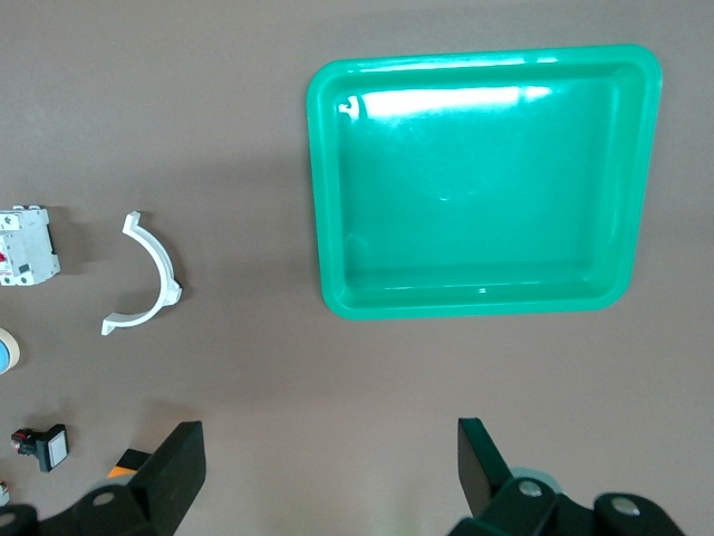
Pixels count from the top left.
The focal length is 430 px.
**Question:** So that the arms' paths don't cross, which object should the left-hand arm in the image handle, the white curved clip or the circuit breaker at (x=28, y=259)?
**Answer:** the circuit breaker

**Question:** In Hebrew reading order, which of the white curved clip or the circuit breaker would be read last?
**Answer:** the circuit breaker

